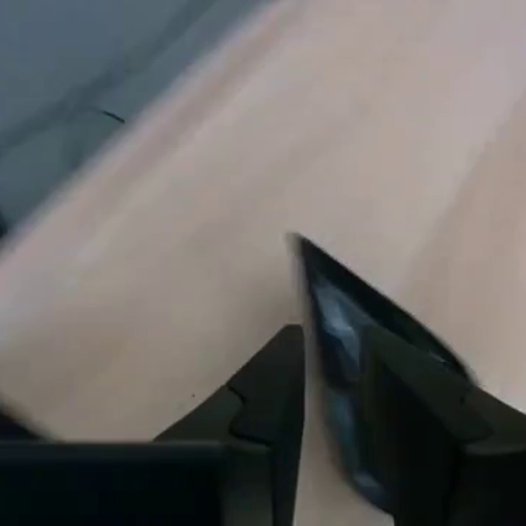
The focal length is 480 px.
fingertips to the teardrop plate seen at x=336, y=364	18 millimetres
